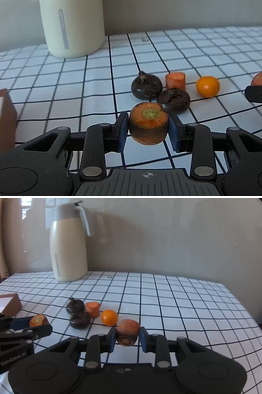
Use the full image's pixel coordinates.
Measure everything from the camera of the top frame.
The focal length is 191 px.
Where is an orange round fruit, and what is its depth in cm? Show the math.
Location: (207, 86)
Opposite edges: (195, 86), (220, 86)
Apparent size = 220 - 195 = 25 px
Actual size ≈ 3.5 cm
Distance from the camera = focal length * actual size / apparent size = 191 * 3.5 / 25 = 26.7 cm
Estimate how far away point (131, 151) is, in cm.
19.2
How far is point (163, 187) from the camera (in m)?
0.053
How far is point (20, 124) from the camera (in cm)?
21.3
